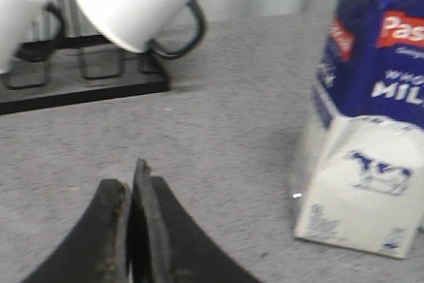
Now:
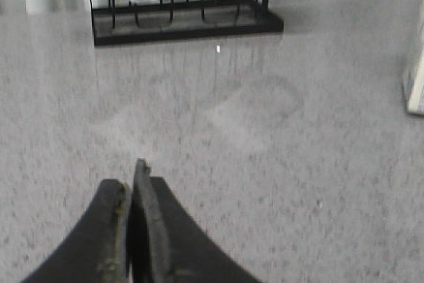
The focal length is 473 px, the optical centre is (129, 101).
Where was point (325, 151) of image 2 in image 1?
out of view
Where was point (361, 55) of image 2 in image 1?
[248, 128]
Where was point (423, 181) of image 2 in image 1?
out of view
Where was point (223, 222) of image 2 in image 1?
out of view
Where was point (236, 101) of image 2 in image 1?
hidden
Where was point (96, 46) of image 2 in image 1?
out of view
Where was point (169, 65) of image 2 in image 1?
[43, 152]
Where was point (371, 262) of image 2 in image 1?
out of view
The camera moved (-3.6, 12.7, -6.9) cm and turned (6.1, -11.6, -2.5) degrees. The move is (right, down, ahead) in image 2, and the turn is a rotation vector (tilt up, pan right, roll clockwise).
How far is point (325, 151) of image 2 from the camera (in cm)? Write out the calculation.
Same point in image 1: out of view, so can't triangulate
Depth ≈ 33.6 cm
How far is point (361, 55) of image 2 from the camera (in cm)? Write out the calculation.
Same point in image 1: (248, 128)
Lens distortion: small
With the camera's turn undone = (248, 128) rotated by (-6.1, 11.6, 2.5) degrees = (357, 191)
Parallax in y = 191 - 55 = 136 px
Pixels from centre = 191 - 101 = 90 px
Depth = (focal length · move down - pixels from centre · move ahead) / parallax = (473 · 12.7 - 90 · (-6.9)) / 136 = (6007.1 - (-621)) / 136 = 6628.1 / 136 = 48.7 cm
